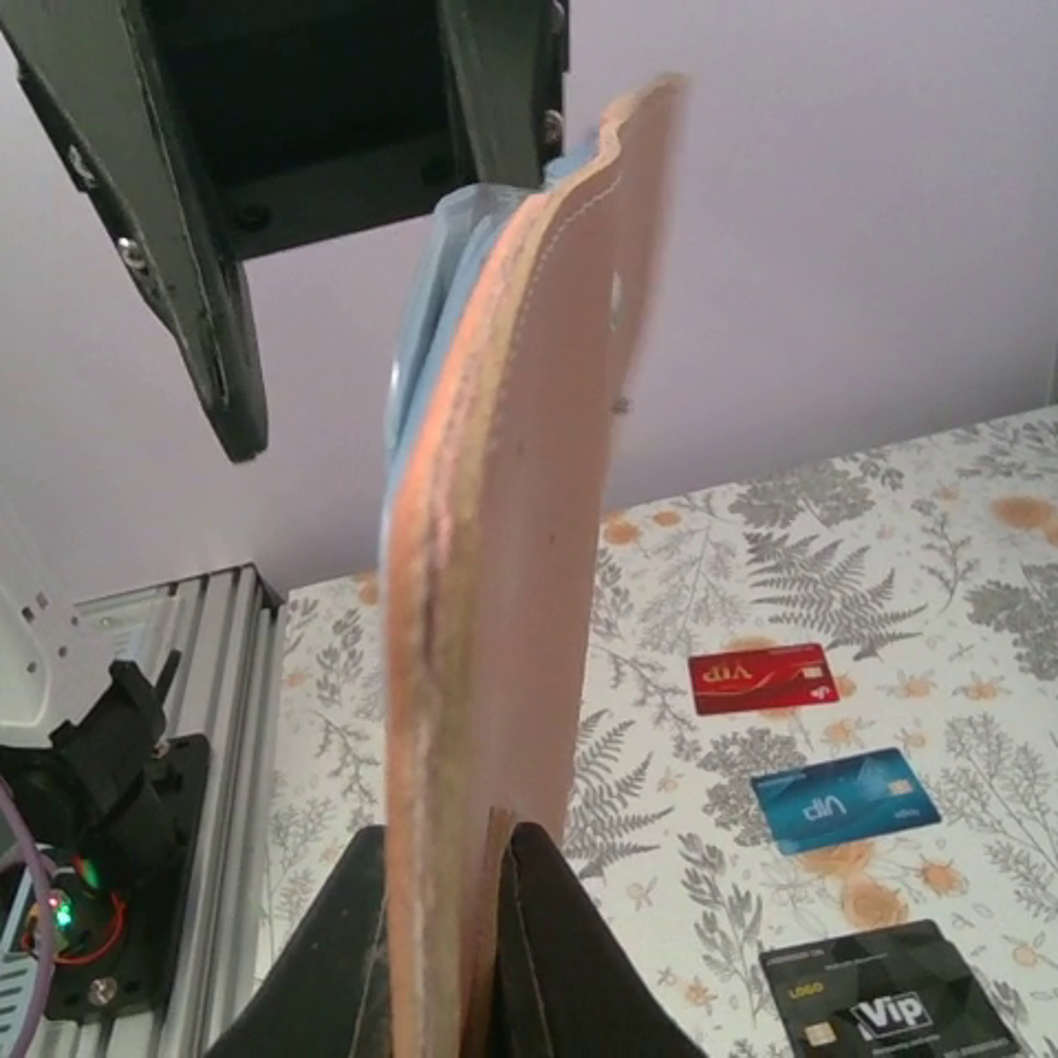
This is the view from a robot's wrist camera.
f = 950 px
is the blue card seen at (834,803) more than 10 cm across
No.
Going from the blue card seen at (834,803) to the red card seen at (748,682), what are the camera-frame left/right, up/down and forward/back distances? Report lengths in cm.
2.0 left, 5.3 up and 8.6 forward
If someone slid the black card seen at (878,992) over to the red card seen at (748,682), would it travel up or down in the frame?
up
To get the black card seen at (878,992) to the horizontal middle of the wrist-camera image, which way does it need to be moved sideways?
left
